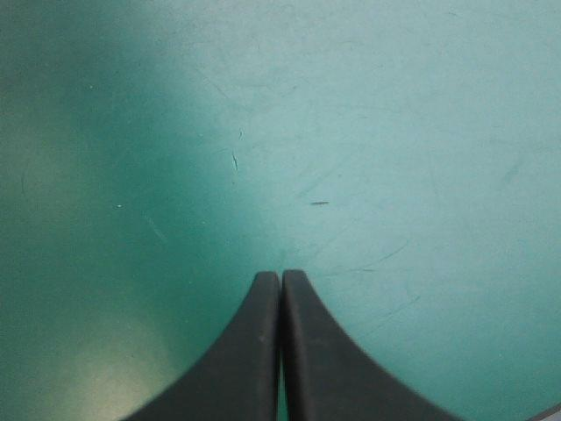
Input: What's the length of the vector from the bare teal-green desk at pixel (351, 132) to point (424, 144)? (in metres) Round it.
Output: 0.04 m
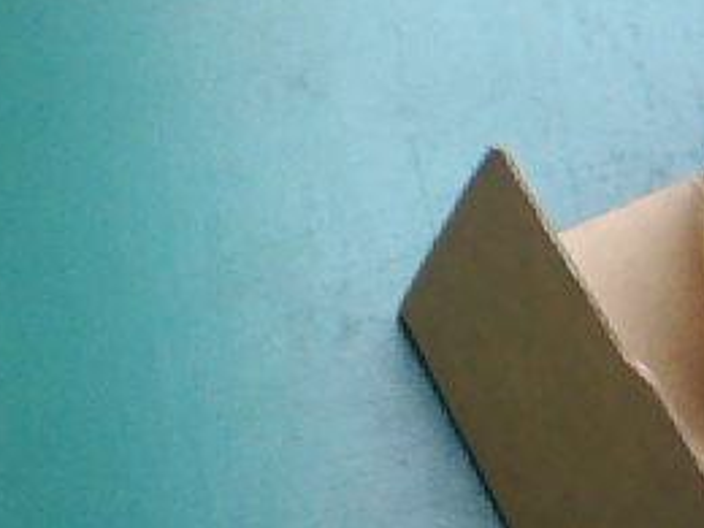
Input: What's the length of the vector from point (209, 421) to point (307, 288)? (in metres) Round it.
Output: 0.05 m
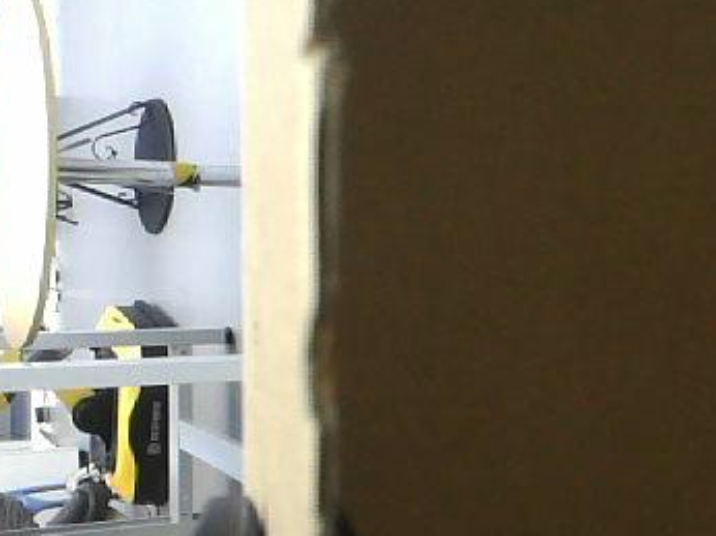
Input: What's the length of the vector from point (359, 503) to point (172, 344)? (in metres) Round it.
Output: 2.97 m
